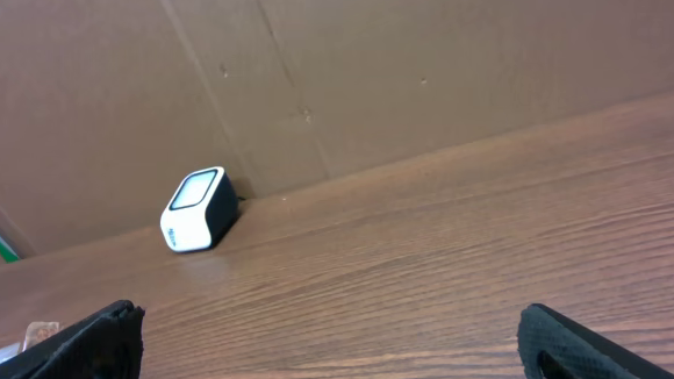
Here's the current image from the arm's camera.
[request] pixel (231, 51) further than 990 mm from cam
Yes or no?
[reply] No.
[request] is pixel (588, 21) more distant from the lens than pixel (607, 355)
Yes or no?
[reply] Yes.
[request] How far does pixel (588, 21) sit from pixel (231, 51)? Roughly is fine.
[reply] Close to 510 mm.
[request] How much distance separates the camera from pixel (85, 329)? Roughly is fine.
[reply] I'd say 73 mm.
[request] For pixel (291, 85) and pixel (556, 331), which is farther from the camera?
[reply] Pixel (291, 85) is more distant.
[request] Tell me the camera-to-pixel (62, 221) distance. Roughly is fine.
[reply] Roughly 843 mm.
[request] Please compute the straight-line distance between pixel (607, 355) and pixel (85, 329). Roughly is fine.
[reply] Around 99 mm.
